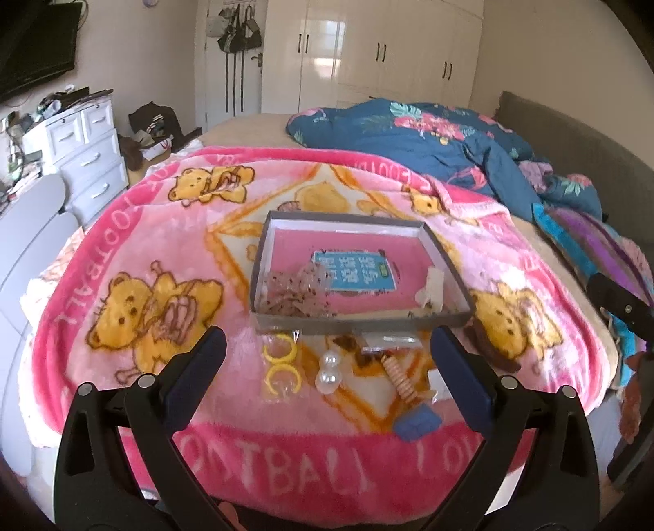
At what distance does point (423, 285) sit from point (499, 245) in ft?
0.849

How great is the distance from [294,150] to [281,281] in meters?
0.508

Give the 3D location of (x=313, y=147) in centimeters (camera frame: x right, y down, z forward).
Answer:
(-4.7, -39.4, 81.5)

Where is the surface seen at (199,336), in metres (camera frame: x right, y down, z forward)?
(-0.152, 0.091, 0.263)

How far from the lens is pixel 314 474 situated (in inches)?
6.72

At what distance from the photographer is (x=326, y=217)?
45.0cm

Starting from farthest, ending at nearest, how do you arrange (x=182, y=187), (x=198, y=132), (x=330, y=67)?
1. (x=198, y=132)
2. (x=330, y=67)
3. (x=182, y=187)

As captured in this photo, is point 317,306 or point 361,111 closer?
point 317,306

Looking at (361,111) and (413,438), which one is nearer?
(413,438)

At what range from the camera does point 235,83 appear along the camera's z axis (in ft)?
8.077

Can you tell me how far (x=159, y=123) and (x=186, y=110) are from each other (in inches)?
48.69

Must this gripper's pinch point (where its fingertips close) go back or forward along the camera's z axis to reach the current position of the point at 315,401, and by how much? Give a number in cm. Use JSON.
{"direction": "forward", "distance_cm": 10.1}

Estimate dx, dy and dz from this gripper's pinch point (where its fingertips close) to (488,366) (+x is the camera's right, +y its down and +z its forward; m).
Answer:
(0.058, 0.003, -0.060)

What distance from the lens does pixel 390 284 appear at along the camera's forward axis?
14.76 inches

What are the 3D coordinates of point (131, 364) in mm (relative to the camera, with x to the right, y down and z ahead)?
(-236, 126, 216)

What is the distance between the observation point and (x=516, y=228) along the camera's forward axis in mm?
591

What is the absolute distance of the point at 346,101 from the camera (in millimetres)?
2289

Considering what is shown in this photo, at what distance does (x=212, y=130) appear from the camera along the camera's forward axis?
1.056m

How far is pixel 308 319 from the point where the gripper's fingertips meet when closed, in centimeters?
14.4

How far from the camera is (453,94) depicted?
85.69 inches

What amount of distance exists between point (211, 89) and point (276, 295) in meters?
3.439

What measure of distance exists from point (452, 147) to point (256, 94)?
9.573 feet

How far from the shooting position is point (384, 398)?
0.240 m

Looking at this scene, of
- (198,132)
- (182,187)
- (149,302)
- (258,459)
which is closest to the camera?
(258,459)

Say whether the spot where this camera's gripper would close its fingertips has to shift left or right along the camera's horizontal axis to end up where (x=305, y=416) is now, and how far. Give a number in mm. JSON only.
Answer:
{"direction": "left", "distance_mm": 21}

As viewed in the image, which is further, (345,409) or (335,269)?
(335,269)

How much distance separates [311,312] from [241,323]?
0.300 feet
